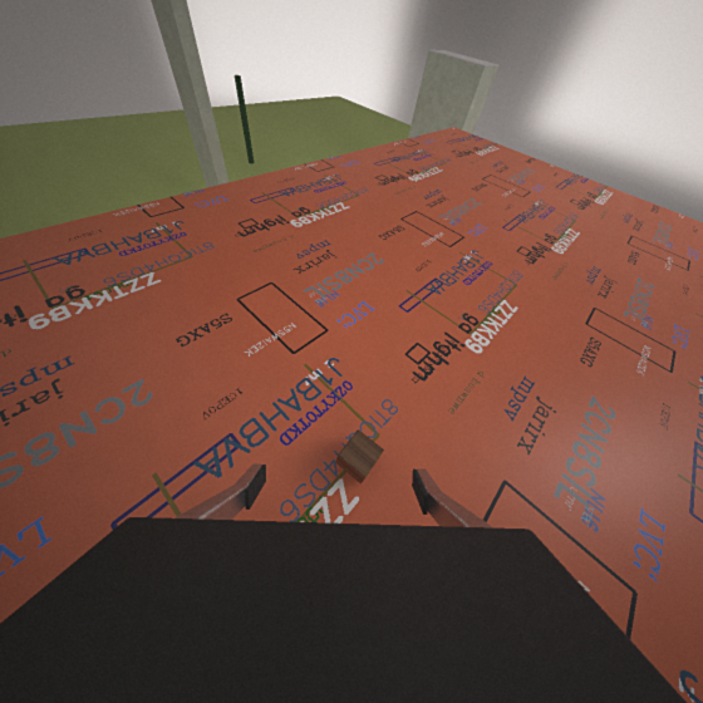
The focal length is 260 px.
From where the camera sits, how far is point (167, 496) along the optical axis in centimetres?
21.8

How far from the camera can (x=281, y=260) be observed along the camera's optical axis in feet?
1.358

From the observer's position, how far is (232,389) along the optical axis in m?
0.279

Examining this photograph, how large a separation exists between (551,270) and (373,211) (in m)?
0.358

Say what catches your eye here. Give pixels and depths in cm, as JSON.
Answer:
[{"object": "cube", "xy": [359, 456], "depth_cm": 22.7}]

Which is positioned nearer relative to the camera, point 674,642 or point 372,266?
point 674,642

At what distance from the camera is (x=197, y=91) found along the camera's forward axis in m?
1.507

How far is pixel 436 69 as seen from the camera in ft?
5.969

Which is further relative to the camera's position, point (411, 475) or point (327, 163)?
point (327, 163)

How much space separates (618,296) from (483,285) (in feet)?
0.830

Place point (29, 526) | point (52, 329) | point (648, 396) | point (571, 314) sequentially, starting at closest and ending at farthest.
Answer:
point (29, 526) < point (52, 329) < point (648, 396) < point (571, 314)

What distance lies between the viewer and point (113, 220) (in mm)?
423

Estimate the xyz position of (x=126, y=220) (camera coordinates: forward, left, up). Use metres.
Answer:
(0.426, 0.365, 0.212)

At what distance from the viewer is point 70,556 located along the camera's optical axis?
0.625 ft

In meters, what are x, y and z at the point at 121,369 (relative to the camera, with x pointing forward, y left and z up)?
(0.278, 0.243, -0.019)

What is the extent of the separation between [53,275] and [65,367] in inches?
6.38

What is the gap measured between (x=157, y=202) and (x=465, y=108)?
89.26 inches

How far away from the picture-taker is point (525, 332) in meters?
0.385
